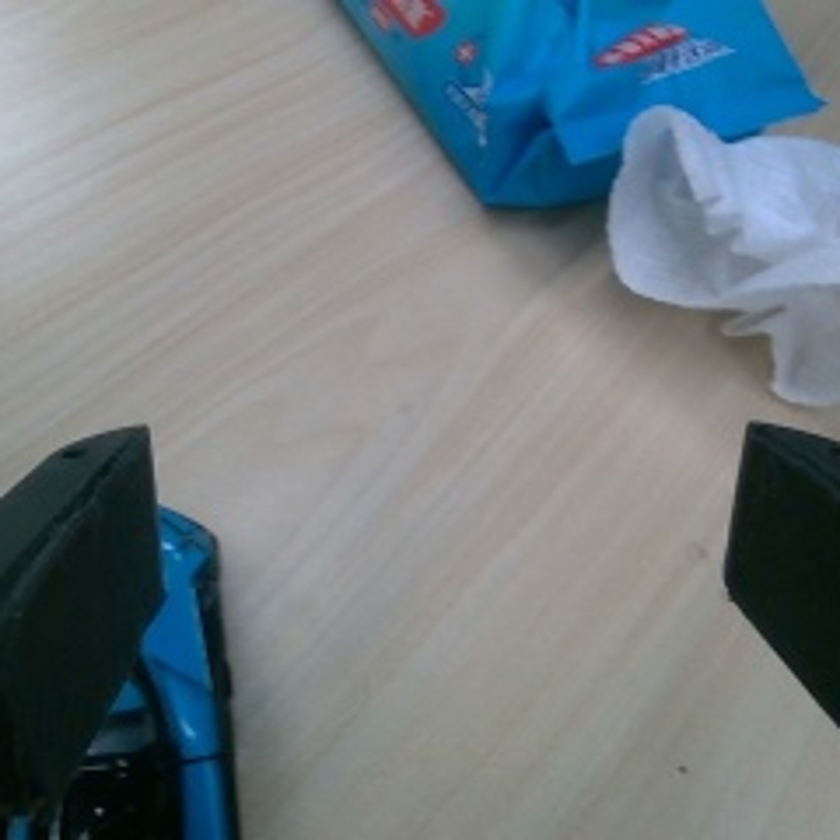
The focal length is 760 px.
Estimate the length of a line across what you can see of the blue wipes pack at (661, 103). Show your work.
Real size ≈ 13.3 cm
Edge pixels: (414, 103), (820, 103)
Size in the image = 820 − 414 = 406 px
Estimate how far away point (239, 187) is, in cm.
24.1
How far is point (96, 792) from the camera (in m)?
0.130
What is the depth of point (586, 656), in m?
0.179
